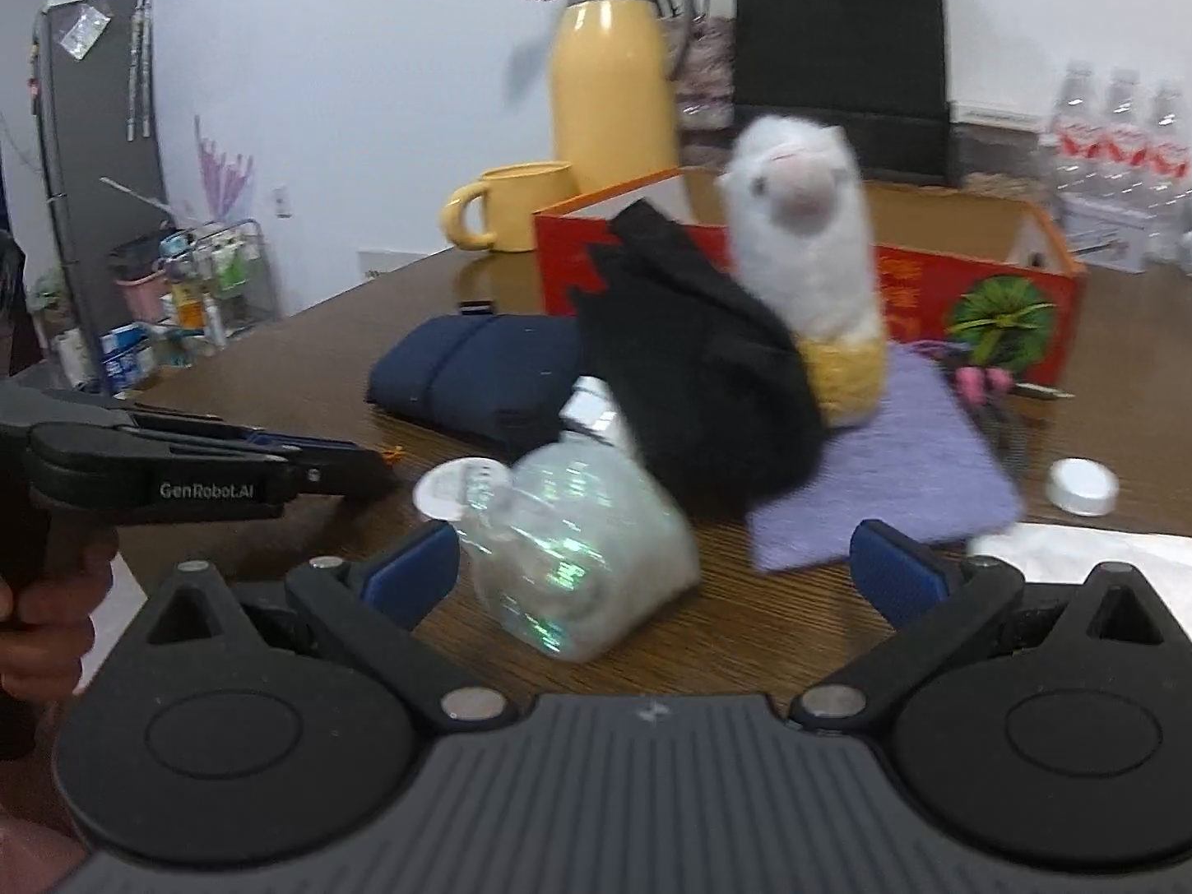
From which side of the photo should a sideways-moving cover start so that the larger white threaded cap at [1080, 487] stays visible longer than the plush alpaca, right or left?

left

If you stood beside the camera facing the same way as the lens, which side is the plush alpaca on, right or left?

right

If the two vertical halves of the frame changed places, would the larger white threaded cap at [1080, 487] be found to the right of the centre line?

no

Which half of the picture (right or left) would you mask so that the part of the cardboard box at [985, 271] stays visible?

left

